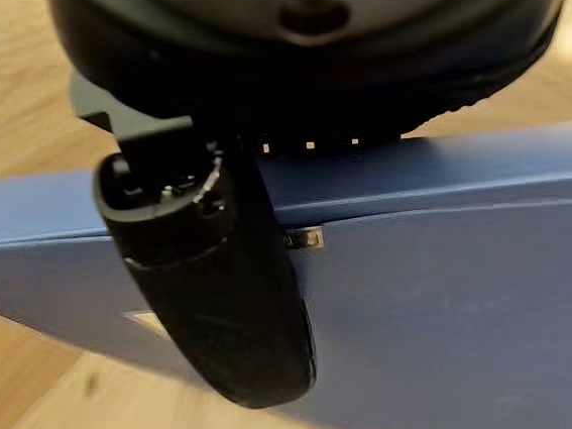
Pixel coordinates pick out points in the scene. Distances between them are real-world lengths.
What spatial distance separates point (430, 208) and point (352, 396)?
0.374 ft

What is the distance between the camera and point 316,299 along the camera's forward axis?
109 mm

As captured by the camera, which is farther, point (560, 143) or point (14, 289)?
point (14, 289)

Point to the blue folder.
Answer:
[461,302]

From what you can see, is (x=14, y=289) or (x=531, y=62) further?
(x=14, y=289)

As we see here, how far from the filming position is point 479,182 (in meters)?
0.071

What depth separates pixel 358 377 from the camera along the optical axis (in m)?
0.135

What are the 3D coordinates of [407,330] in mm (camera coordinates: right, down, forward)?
(47, 45, 115)

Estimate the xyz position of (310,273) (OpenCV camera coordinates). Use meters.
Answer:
(0.007, 0.017, 0.089)

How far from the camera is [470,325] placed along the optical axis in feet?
0.356

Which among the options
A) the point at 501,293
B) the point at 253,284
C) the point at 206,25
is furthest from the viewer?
the point at 501,293

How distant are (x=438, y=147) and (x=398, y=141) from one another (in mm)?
10

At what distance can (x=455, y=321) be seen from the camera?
4.28 inches

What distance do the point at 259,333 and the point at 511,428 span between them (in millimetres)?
179

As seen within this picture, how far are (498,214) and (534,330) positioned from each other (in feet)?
0.212

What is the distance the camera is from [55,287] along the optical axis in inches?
5.13

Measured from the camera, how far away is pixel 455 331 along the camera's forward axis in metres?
0.112

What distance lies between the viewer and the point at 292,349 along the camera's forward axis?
8.6 centimetres
